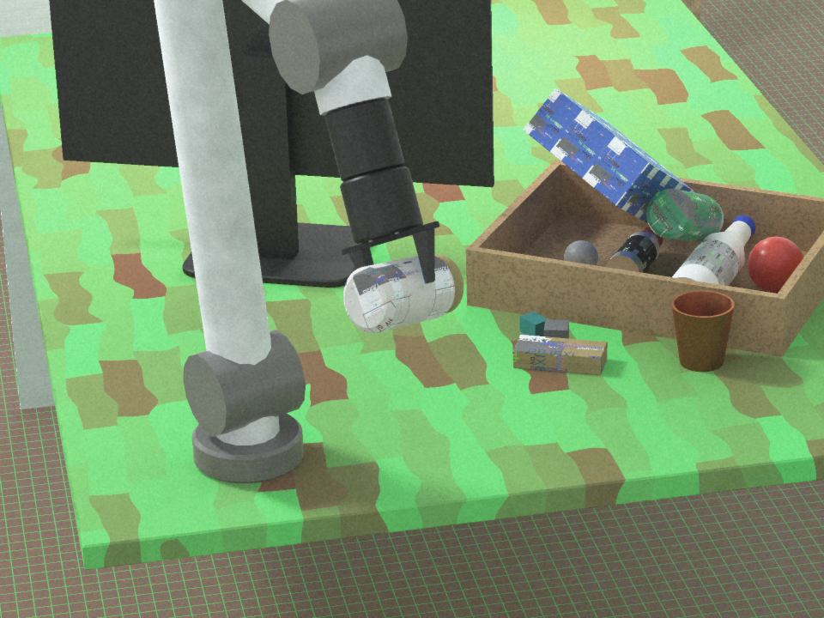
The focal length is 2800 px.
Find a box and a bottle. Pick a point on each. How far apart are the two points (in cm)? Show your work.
Box: at (560, 354), depth ≈ 325.1 cm
Bottle: at (637, 251), depth ≈ 345.3 cm
Difference in the image plane ≈ 16.2 cm
Depth difference = 345.3 − 325.1 = 20.2 cm
Total distance = √(difference in the image plane² + depth difference²) = √(16.2² + 20.2²) = 25.9 cm
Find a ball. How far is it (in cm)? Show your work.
Pixel: (581, 252)
Opposite edges: (566, 249), (598, 254)
Span in the image = √((598 − 566)² + (254 − 249)²) = 32 px
True span ≈ 4.0 cm
Depth = focal length × true span ÷ span in the image = 2800 × 4.0 ÷ 32 = 350.0 cm
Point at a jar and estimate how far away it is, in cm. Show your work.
Pixel: (684, 215)
Opposite edges: (681, 239), (689, 191)
Span in the image = √((689 − 681)² + (239 − 191)²) = 49 px
True span ≈ 5.9 cm
Depth = focal length × true span ÷ span in the image = 2800 × 5.9 ÷ 49 = 337.1 cm
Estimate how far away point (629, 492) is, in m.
3.032
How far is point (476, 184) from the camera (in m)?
3.469
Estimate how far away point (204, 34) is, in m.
2.902
